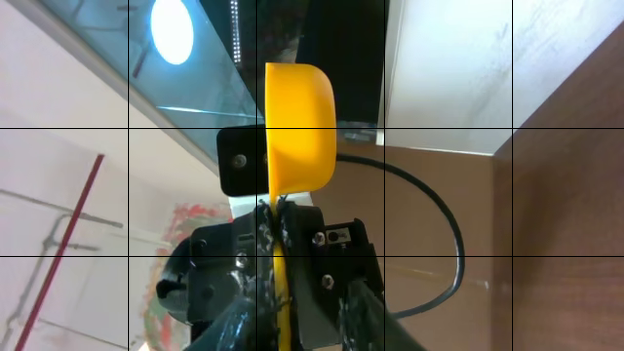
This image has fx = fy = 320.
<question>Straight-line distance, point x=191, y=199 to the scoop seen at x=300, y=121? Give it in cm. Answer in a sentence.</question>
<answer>The distance separating point x=191, y=199 and the scoop seen at x=300, y=121 is roughly 280.8 cm.</answer>
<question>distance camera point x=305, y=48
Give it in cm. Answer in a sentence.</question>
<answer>The z-distance from the camera to point x=305, y=48 is 80.6 cm.</answer>
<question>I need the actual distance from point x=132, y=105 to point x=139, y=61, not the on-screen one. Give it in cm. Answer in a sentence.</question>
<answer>From point x=132, y=105 to point x=139, y=61 it is 26.7 cm.</answer>
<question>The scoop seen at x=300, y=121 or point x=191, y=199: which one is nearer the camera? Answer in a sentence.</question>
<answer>Of the two, the scoop seen at x=300, y=121 and point x=191, y=199, the one nearest the camera is the scoop seen at x=300, y=121.</answer>
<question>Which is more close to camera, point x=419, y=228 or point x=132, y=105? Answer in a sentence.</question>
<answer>Of point x=419, y=228 and point x=132, y=105, nearest the camera position is point x=419, y=228.</answer>
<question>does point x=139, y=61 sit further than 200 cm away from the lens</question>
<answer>No</answer>
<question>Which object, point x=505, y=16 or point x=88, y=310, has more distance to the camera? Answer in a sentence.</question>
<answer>Of point x=505, y=16 and point x=88, y=310, the camera is farther from point x=88, y=310.</answer>
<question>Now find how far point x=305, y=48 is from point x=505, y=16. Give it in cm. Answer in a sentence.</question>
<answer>The distance of point x=505, y=16 from point x=305, y=48 is about 43.7 cm.</answer>
